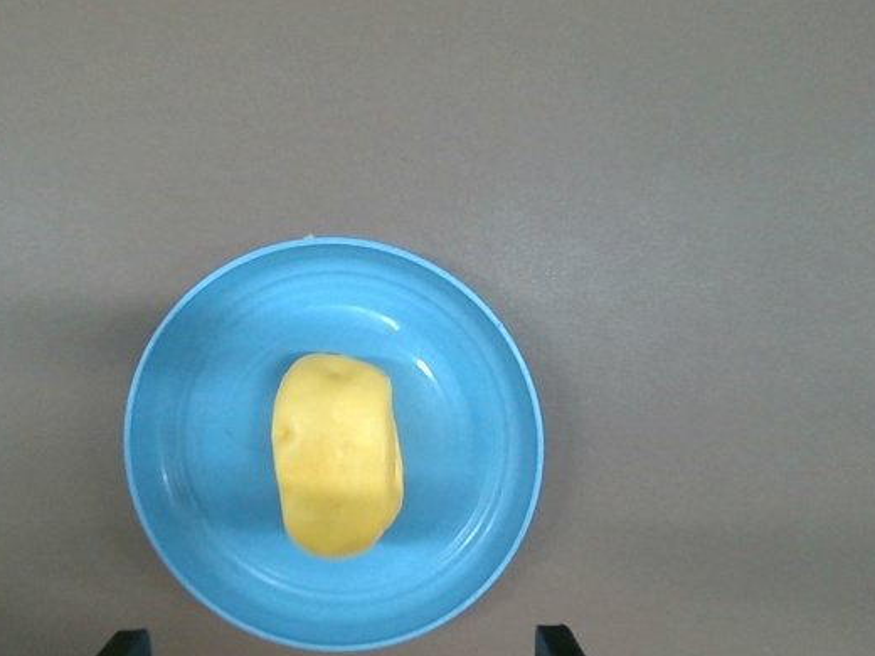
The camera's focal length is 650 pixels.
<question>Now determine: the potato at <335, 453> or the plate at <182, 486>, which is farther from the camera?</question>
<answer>plate</answer>
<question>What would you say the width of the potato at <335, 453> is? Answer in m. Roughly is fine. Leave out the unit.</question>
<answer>0.05</answer>
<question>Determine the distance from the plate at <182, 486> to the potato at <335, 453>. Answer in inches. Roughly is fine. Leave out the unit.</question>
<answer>4</answer>
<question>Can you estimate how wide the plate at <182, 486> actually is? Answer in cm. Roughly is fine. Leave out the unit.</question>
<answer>20</answer>
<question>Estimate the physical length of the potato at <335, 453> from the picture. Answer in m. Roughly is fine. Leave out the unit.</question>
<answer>0.09</answer>
